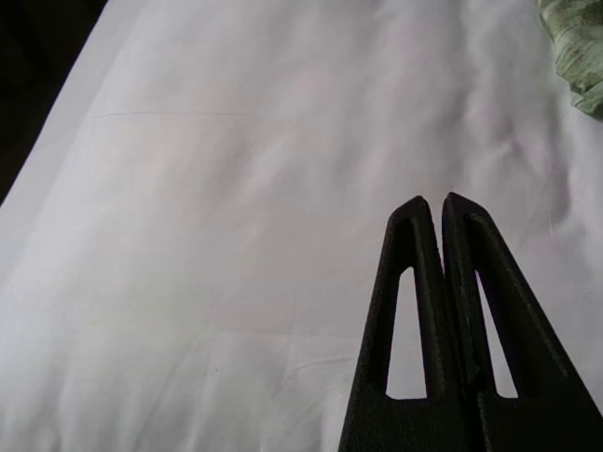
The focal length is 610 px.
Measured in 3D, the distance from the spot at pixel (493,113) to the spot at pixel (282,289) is eighteen centimetres.
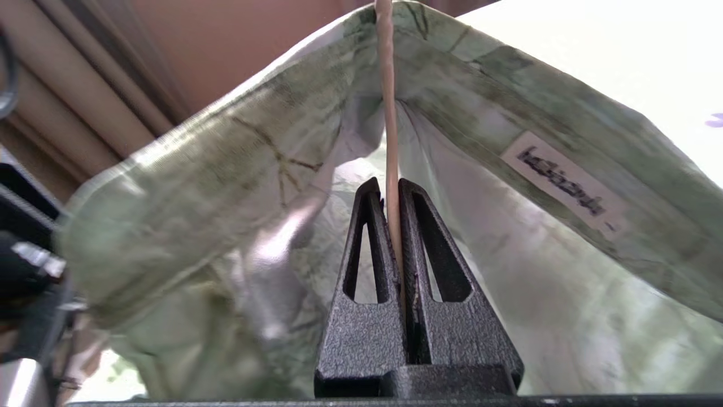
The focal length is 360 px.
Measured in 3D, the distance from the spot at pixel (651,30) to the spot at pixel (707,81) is thirteen centimetres.
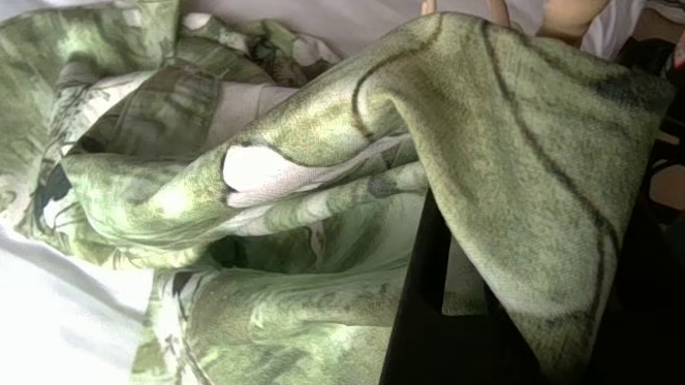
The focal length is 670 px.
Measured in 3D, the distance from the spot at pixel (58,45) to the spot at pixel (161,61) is six centimetres.
